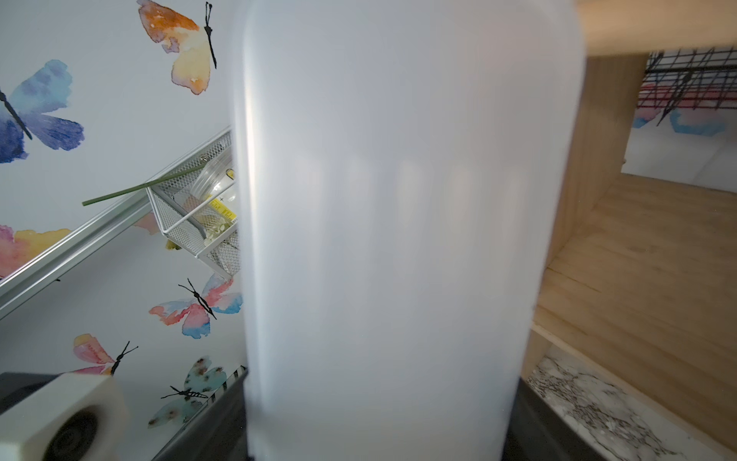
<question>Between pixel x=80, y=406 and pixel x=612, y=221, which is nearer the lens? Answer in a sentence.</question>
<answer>Comparing pixel x=612, y=221 with pixel x=80, y=406, the nearer to the camera is pixel x=80, y=406.</answer>
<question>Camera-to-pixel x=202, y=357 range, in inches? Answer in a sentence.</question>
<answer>Looking through the camera, pixel x=202, y=357 is about 21.2 inches away.</answer>
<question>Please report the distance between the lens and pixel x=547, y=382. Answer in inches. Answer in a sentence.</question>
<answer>Pixel x=547, y=382 has a depth from the camera of 14.4 inches.</answer>
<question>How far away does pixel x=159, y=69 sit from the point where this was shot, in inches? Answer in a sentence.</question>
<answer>From the lens, pixel x=159, y=69 is about 14.9 inches away.</answer>
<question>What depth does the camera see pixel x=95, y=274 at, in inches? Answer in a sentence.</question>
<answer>The distance between the lens and pixel x=95, y=274 is 15.6 inches.</answer>
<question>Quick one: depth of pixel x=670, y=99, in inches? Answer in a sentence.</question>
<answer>Pixel x=670, y=99 is at a depth of 14.4 inches.</answer>
